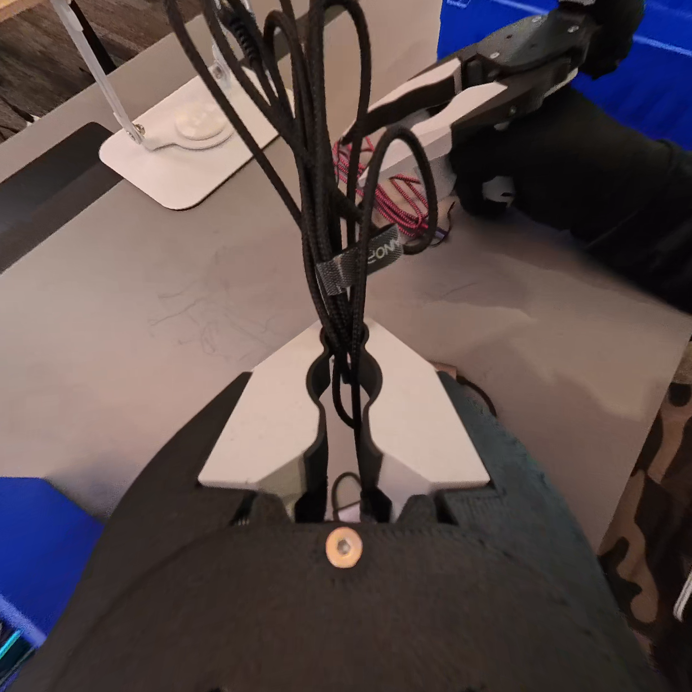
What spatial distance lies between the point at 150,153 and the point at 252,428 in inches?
16.86

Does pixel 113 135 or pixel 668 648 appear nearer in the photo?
pixel 668 648

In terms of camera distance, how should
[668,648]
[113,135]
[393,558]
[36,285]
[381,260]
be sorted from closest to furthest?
[393,558]
[381,260]
[668,648]
[36,285]
[113,135]

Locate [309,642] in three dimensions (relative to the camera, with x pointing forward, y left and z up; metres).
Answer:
(0.040, 0.005, -0.041)

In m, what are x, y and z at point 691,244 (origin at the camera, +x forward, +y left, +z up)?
(0.218, -0.259, 0.076)

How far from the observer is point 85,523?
208mm

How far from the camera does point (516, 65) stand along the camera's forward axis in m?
0.18

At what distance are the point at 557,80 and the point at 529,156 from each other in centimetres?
4.0

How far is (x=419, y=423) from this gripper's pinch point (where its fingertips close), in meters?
0.09

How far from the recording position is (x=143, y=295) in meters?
0.29

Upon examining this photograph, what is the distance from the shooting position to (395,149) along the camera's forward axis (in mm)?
194

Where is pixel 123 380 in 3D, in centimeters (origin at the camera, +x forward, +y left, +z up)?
(26.0, 19.9, -3.1)

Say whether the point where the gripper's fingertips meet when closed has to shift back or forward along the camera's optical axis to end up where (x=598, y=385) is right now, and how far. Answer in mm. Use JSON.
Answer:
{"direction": "forward", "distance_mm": 91}

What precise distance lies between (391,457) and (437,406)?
22 mm

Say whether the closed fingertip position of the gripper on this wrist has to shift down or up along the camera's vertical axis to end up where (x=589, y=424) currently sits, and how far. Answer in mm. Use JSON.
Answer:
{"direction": "down", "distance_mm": 78}

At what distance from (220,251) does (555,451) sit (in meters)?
0.35

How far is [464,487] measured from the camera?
0.205 ft

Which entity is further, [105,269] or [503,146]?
[105,269]

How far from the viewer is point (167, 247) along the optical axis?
12.10 inches

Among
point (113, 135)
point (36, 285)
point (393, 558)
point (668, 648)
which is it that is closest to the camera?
point (393, 558)

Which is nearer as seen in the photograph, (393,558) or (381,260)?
(393,558)

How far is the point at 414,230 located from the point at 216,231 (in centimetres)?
20.8

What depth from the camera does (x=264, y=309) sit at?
0.28 meters

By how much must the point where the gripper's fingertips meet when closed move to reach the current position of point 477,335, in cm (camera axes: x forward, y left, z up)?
(11.0, -11.8, -0.6)

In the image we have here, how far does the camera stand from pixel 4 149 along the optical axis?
1.208ft

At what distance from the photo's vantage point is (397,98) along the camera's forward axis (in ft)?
0.74

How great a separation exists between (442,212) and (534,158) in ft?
0.35
